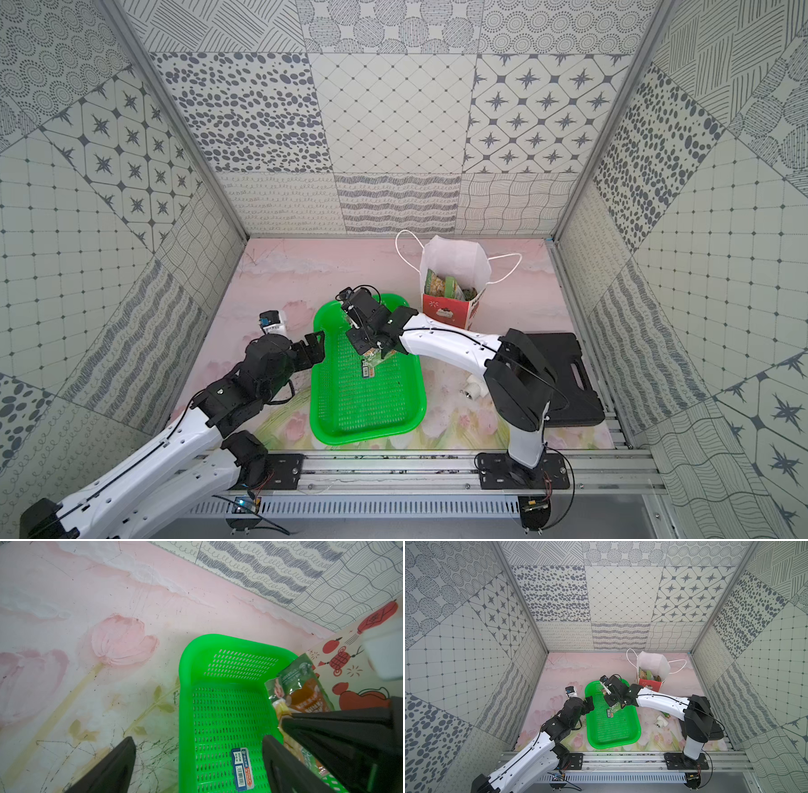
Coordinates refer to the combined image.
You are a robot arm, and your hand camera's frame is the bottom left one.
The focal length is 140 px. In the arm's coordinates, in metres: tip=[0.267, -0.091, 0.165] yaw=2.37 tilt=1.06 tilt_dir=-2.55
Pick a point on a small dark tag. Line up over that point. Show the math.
Small dark tag: pixel (241, 768)
Spot straight below the gripper: (179, 747)
Gap right in the image ≈ 0.128 m
Gap up in the image ≈ -0.023 m
Image right, in the arm's axes = (cos(yaw), sin(yaw)) = (cos(2.37), sin(2.37)) = (-0.717, 0.697)
Image up, in the arm's axes = (-sin(yaw), cos(yaw)) = (-0.697, -0.717)
Move = gap right · image right + gap up · image up = 0.128 · (-0.717, 0.697) + (-0.023) · (-0.697, -0.717) = (-0.076, 0.106) m
Target = tip + move = (0.267, -0.091) + (-0.076, 0.106) = (0.191, 0.015) m
Distance to move = √((-0.076)² + 0.106²) = 0.130 m
Lined up before the move (within 0.02 m)? 0.130 ≥ 0.02, so no
